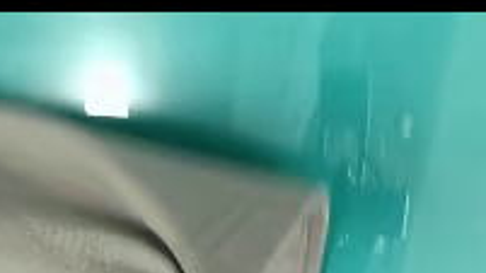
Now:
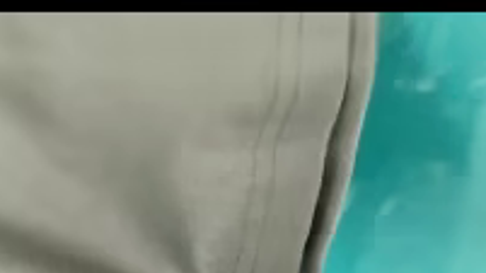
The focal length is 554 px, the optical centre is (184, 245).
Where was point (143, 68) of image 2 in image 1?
out of view
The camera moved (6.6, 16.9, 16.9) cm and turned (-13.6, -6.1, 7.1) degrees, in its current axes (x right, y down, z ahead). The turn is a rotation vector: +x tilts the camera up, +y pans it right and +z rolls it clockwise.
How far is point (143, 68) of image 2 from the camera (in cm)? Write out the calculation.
Match in image 1: out of view, so can't triangulate
Estimated depth ~ 20.3 cm
